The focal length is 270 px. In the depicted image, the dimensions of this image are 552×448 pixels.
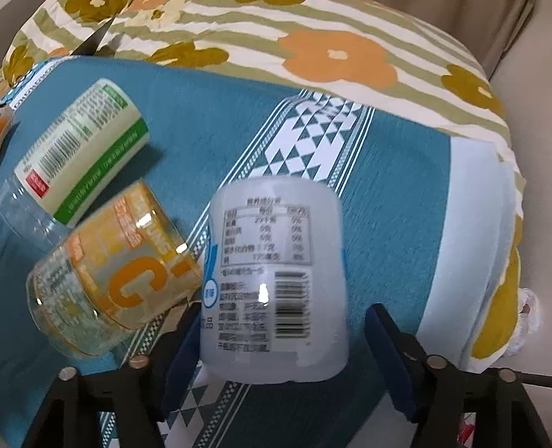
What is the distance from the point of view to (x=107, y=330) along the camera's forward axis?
0.296 ft

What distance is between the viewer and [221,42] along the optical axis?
54.5cm

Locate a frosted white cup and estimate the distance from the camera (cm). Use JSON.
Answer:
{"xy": [276, 278], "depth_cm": 8.4}

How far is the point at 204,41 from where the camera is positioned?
0.554m

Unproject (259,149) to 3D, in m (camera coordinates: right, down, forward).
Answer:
(-0.011, -0.050, 0.177)

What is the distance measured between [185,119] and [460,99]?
61.8 cm

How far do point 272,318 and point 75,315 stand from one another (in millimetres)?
82

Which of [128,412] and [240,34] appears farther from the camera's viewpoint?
[240,34]

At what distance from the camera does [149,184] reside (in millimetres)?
165

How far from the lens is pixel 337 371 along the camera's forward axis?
0.262 ft

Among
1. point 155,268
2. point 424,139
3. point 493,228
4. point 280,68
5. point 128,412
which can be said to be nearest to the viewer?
point 128,412

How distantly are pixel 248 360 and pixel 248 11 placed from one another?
0.870m

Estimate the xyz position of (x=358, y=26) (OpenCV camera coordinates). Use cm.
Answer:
(22.7, -57.1, 58.2)

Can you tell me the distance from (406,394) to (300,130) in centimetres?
17.2

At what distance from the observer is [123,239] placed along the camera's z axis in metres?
0.089

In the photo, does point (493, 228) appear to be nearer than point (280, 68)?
Yes

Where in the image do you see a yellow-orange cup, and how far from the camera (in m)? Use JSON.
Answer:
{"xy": [111, 278], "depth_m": 0.086}

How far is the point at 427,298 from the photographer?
13.4 centimetres

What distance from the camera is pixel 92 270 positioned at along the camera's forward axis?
3.32 inches
